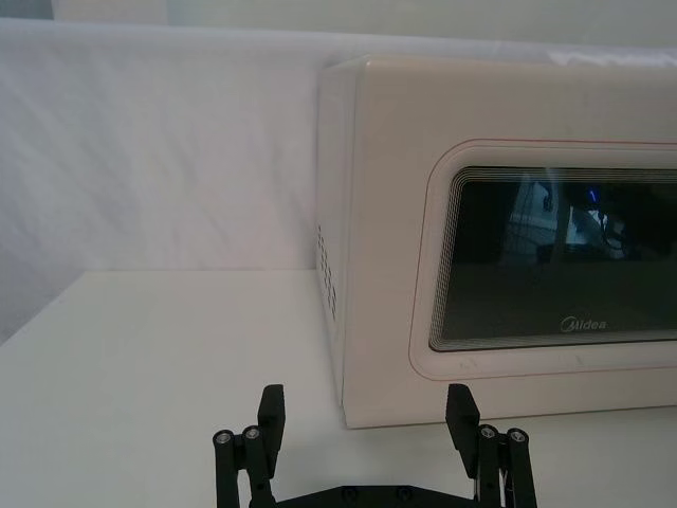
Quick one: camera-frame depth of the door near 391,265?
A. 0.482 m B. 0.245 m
B.
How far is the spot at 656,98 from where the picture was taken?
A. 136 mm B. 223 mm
B.
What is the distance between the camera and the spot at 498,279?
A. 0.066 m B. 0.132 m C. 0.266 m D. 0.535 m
C.
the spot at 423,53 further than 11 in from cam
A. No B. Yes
B.
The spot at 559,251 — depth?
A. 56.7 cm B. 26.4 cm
B.
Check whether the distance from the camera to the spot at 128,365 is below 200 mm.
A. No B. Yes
A.
